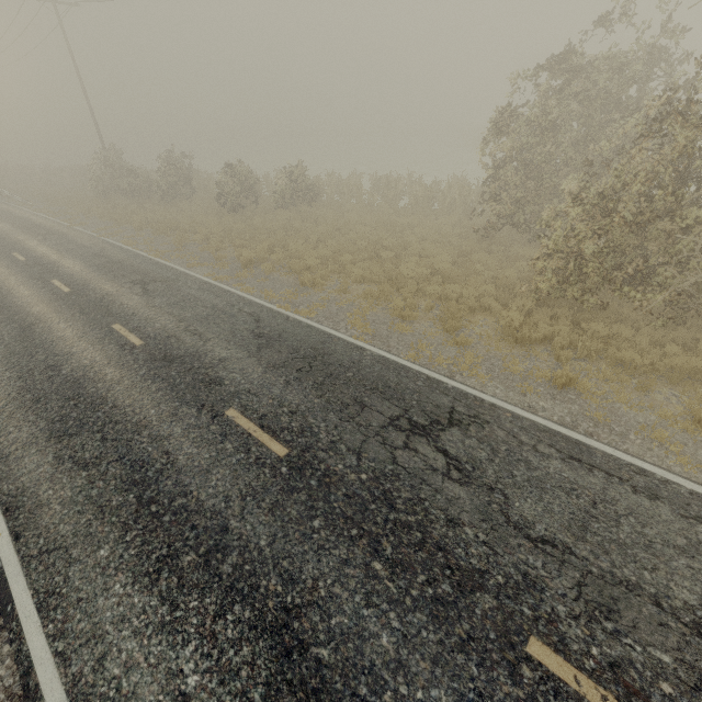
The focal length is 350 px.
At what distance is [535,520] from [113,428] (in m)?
7.58

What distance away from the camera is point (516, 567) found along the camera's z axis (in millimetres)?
4480

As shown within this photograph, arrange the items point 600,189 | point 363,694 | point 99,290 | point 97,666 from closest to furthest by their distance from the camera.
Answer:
point 363,694 → point 97,666 → point 600,189 → point 99,290

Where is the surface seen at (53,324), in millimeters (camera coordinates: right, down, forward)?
(-8962, -809, 10562)

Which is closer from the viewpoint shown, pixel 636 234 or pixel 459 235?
pixel 636 234

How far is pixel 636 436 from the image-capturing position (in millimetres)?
6453

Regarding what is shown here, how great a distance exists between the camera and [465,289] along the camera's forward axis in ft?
36.6

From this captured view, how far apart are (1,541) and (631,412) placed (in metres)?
11.0

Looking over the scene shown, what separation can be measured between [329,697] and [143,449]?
4.87 meters

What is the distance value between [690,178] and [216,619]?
11.8 meters

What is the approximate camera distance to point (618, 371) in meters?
7.80

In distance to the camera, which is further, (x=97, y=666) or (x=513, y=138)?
(x=513, y=138)

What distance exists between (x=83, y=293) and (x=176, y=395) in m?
7.93

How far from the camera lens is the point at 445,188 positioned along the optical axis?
1988cm

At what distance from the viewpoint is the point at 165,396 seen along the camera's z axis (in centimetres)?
756

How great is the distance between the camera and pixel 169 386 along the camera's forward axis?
7824mm

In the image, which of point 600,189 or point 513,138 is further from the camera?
point 513,138

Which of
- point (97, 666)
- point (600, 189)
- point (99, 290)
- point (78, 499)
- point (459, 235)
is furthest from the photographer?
point (459, 235)

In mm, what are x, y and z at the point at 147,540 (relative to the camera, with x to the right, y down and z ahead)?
(-2926, 2721, 5047)

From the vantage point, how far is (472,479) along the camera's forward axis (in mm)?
5566

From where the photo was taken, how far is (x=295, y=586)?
4434 millimetres

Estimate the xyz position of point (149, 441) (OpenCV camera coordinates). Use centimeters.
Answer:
(-375, 169, 654)
